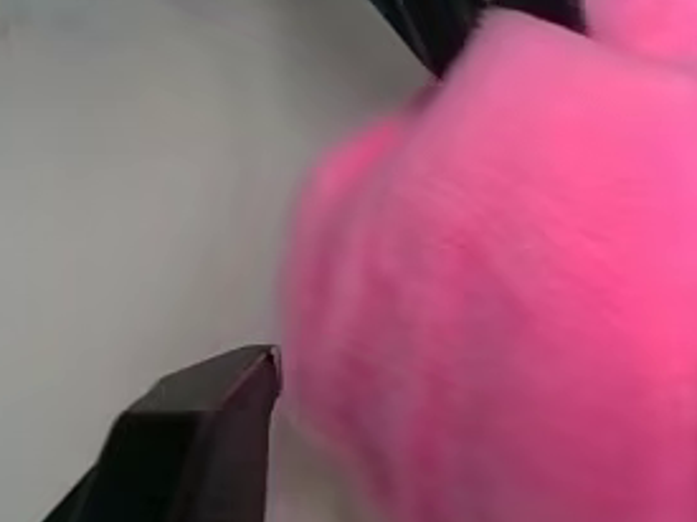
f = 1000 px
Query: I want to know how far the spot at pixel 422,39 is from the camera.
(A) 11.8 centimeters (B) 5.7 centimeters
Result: (A) 11.8 centimeters
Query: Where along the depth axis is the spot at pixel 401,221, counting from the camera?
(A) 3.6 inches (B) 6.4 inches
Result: (A) 3.6 inches
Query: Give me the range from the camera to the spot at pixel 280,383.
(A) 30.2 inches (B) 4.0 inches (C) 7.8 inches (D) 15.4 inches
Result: (B) 4.0 inches
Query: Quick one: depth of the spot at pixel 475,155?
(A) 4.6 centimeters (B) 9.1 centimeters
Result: (B) 9.1 centimeters
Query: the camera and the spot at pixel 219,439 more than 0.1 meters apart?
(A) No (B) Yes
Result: (A) No
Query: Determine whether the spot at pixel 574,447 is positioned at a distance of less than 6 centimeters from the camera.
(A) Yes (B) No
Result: (B) No
